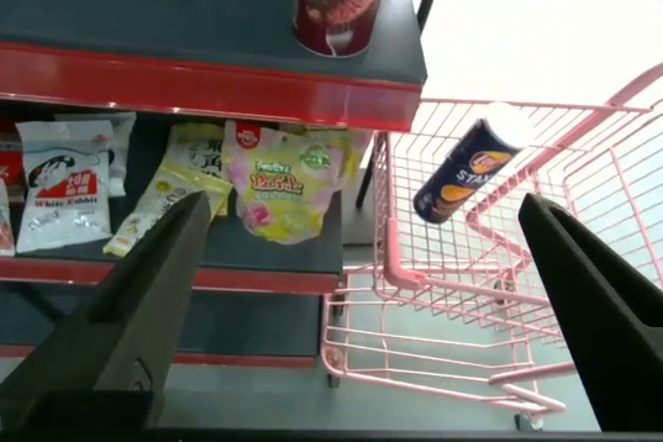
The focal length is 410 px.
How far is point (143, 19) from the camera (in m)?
0.31
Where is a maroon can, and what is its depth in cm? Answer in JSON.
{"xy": [335, 20], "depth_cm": 29.1}
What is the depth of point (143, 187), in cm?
70.1
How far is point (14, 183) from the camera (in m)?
0.64
